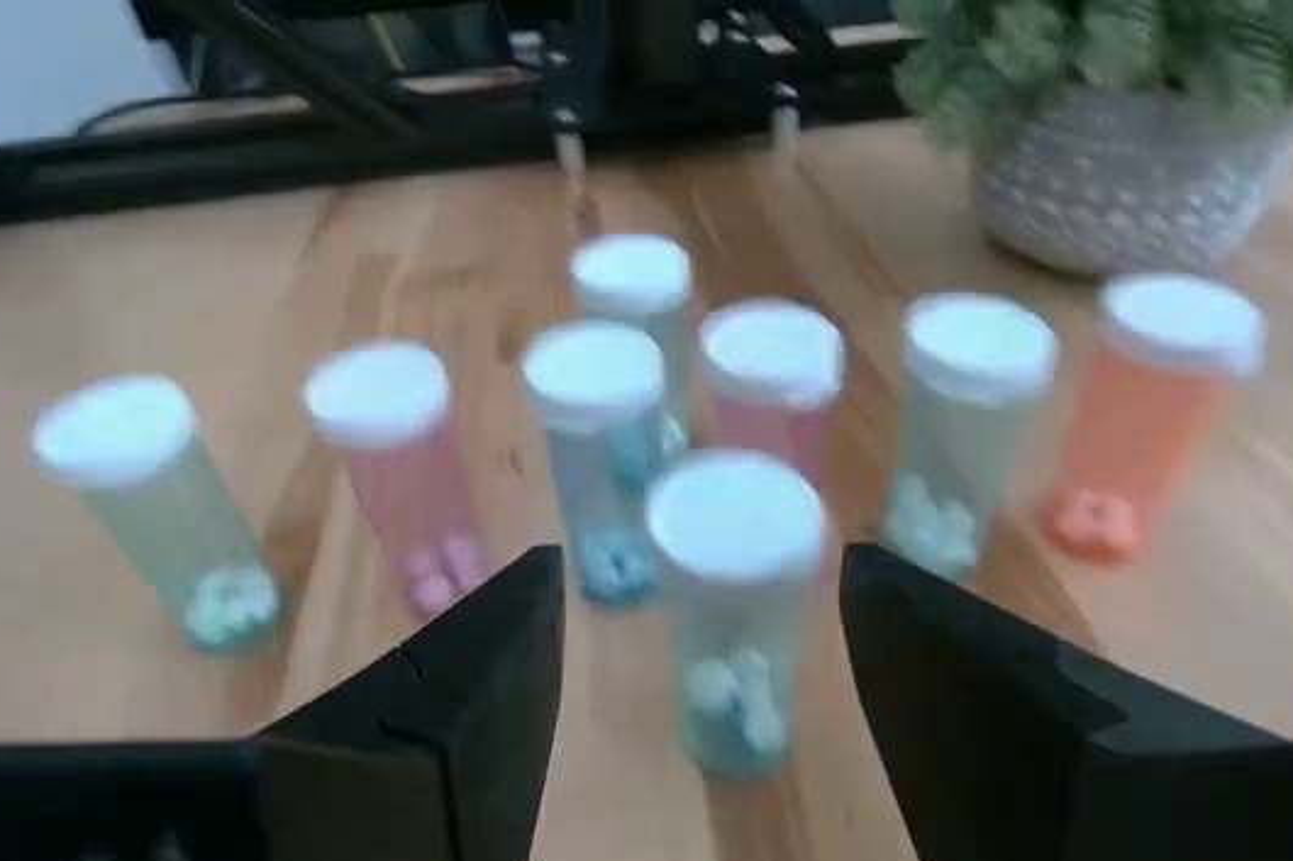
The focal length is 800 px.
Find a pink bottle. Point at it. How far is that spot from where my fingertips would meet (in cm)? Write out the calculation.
Where the fingertips would meet: at (718, 574), depth ≈ 10.9 cm
Pink bottle: at (1179, 345), depth ≈ 14.5 cm
Ahead = object depth - fingertip depth = 14.5 - 10.9 = 3.6 cm
Right of the fingertips ≈ 8.9 cm
Down from the fingertips ≈ -3.6 cm
Total distance = √(ahead² + right² + down²) = √(3.6² + 8.9² + (-3.6)²) = 10.3 cm
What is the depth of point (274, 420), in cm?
24.7
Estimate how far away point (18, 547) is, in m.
0.21
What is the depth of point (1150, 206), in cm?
24.0
